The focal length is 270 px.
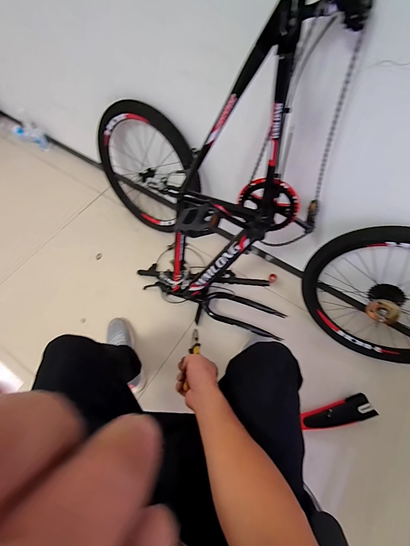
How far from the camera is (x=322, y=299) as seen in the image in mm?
1037

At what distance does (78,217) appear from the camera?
1.342 m

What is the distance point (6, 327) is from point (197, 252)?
35.64 inches

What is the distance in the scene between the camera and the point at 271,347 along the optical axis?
55.3cm

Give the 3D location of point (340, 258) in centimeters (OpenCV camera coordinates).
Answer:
(45.5, -4.8, 90.6)

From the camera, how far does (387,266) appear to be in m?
0.812

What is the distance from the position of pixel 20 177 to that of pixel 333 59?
7.039 feet

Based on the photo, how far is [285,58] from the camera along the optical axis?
16.56 inches

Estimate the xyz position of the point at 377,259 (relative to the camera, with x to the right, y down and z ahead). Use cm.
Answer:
(52.7, -4.0, 82.1)

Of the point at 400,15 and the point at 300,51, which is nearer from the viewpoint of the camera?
the point at 300,51

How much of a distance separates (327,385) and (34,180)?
224.4cm

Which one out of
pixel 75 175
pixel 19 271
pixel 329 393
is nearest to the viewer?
pixel 329 393

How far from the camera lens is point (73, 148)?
1.690 metres

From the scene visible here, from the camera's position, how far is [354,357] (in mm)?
1031

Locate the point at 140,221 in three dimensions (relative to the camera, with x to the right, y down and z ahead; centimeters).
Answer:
(-31.2, -24.8, 129.7)

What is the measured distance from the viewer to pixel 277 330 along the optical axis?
1.113 meters

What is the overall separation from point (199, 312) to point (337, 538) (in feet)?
2.635

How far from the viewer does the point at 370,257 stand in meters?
0.832

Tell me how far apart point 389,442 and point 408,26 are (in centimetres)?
127.6

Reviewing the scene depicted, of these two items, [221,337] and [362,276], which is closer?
[362,276]

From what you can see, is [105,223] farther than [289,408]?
Yes

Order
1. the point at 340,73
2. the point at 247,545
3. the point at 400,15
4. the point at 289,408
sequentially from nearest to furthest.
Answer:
the point at 247,545, the point at 289,408, the point at 340,73, the point at 400,15

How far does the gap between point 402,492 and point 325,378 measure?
376 mm
